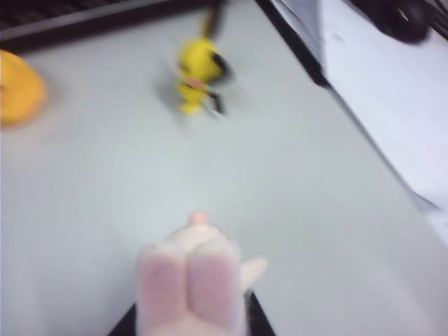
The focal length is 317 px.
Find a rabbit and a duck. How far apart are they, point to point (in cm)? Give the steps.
Rabbit: pixel (193, 276), depth: about 8.3 cm
Duck: pixel (17, 94), depth: about 18.4 cm
Difference across the image: about 13.3 cm
Depth difference = 18.4 - 8.3 = 10.1 cm
Straight-line distance = sqrt(difference across the image^2 + depth difference^2) = sqrt(13.3^2 + 10.1^2) = 16.7 cm
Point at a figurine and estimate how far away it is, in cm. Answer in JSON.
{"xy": [199, 77], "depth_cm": 20.4}
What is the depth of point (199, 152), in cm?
21.3
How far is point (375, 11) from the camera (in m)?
0.38
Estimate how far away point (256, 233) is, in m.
0.19
